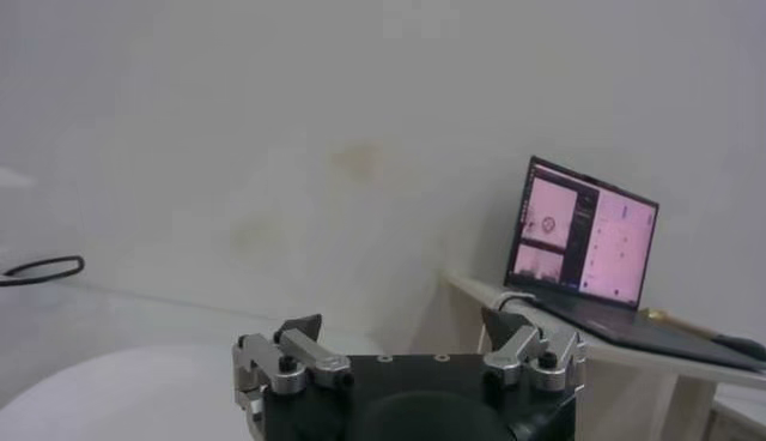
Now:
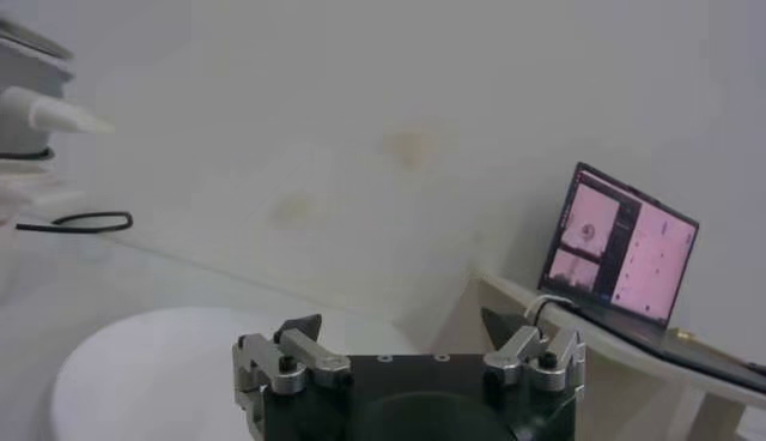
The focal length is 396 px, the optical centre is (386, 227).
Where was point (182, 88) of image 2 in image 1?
[125, 124]
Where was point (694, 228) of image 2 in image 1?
[654, 208]
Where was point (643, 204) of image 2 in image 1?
[600, 191]
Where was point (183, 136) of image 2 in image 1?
[132, 172]
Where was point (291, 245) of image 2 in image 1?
[253, 268]
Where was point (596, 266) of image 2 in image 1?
[560, 257]
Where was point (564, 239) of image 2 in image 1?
[525, 233]
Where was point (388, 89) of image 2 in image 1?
[334, 104]
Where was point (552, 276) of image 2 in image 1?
[517, 271]
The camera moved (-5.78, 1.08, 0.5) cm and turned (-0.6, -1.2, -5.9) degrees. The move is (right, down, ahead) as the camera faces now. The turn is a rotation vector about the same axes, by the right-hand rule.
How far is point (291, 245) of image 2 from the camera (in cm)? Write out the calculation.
Match in image 1: (253, 268)
Lens distortion: small
Corrected for the turn = (253, 268) rotated by (0.6, 1.2, 5.9) degrees = (259, 250)
Disparity in x = 259 − 291 = -32 px
Pixels from centre = 259 − 386 = -127 px
Depth = (focal length × move right − pixels from centre × move ahead) / disparity = (396 × (-5.78) − (-127) × 0.5) / (-32) = (-2288.88 − (-63.5)) / (-32) = -2225.38 / (-32) = 69.5 cm
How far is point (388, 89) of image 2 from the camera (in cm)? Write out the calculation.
Match in image 1: (334, 104)
Lens distortion: small
Corrected for the turn = (334, 104) rotated by (0.6, 1.2, 5.9) degrees = (355, 95)
Disparity in x = 355 − 388 = -33 px
Pixels from centre = 355 − 386 = -31 px
Depth = (focal length × move right − pixels from centre × move ahead) / disparity = (396 × (-5.78) − (-31) × 0.5) / (-33) = (-2288.88 − (-15.5)) / (-33) = -2273.38 / (-33) = 68.9 cm
